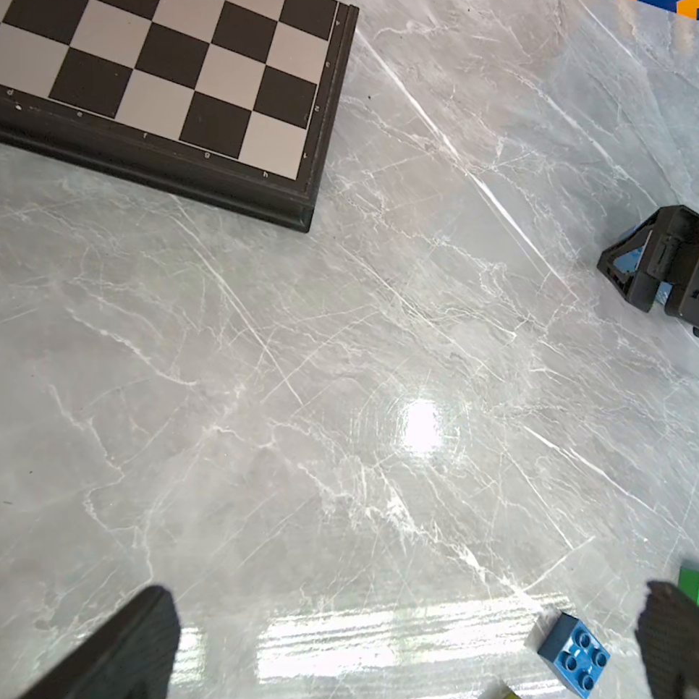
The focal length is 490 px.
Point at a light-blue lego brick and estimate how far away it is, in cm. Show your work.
Location: (574, 652)
Endpoints: (559, 677), (592, 633)
Span in the image = √((592 − 559)² + (677 − 633)²) = 55 px
True span ≈ 3.3 cm
Depth = focal length × true span / span in the image = 490 × 3.3 / 55 = 29.4 cm
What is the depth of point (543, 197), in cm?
41.7
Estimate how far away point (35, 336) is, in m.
0.282
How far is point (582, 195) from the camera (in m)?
0.432
